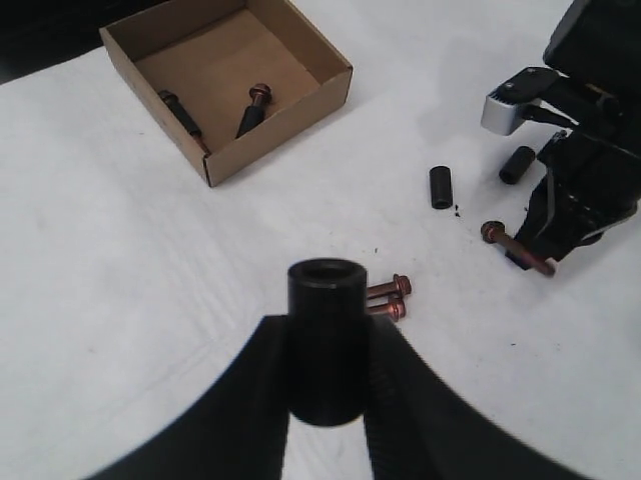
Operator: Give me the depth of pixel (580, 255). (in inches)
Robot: Its depth is about 15.9 in.
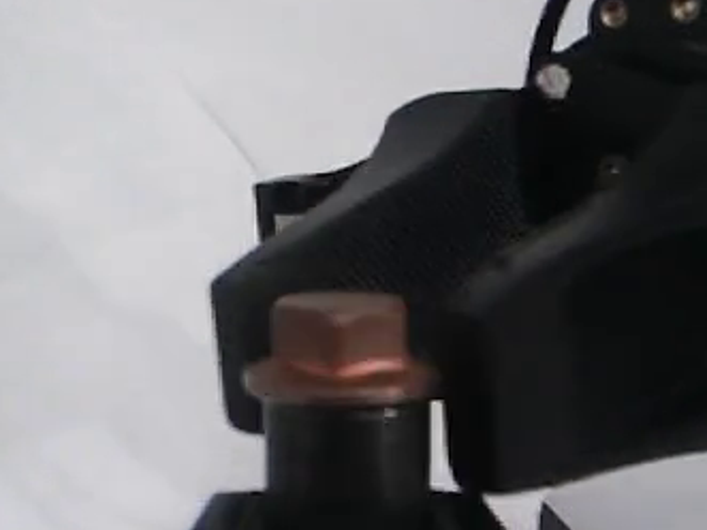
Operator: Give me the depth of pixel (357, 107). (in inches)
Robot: Its depth is about 25.9 in.
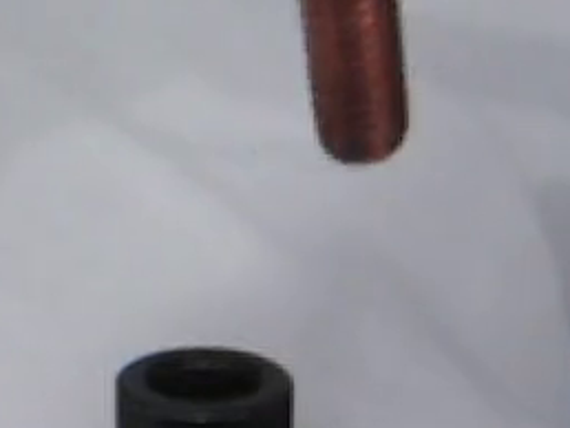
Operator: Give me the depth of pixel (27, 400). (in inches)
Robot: Its depth is about 11.1 in.
